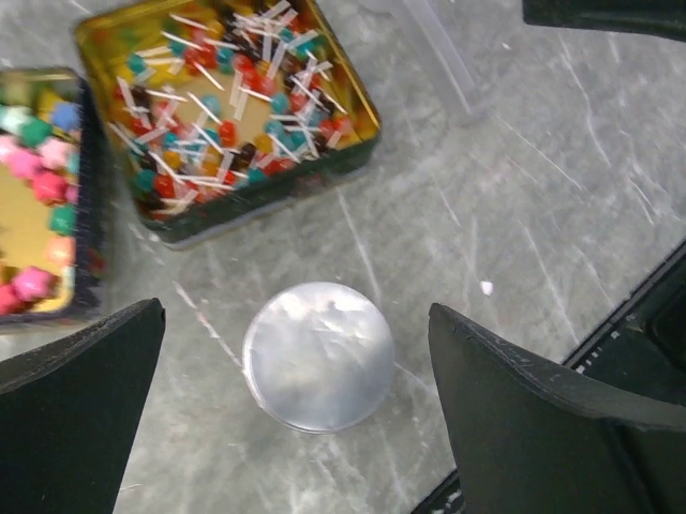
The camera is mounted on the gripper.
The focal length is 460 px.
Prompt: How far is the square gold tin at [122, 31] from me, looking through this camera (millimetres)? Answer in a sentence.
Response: The square gold tin at [122, 31] sits 347 mm from the camera.

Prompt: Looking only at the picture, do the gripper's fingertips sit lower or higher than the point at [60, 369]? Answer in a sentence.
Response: The gripper's fingertips are higher in the picture.

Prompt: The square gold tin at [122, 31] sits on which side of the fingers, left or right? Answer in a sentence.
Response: For alignment with the square gold tin at [122, 31], the direction of travel is left.

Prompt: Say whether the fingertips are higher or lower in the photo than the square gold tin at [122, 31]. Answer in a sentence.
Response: The fingertips are lower in the photo.

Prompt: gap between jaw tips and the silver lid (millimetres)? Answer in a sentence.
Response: Measured at the fingertips, my distance to the silver lid is 111 mm.

